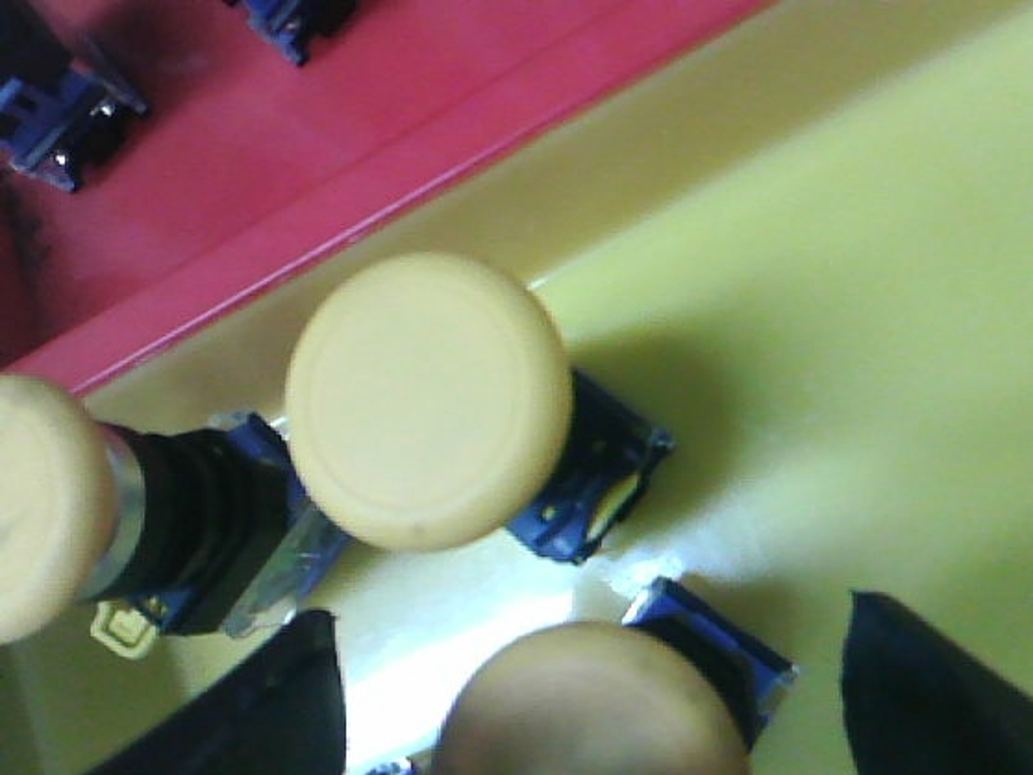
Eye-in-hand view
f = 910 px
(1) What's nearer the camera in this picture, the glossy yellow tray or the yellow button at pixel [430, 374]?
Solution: The yellow button.
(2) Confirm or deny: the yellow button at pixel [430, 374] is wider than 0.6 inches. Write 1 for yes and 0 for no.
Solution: 1
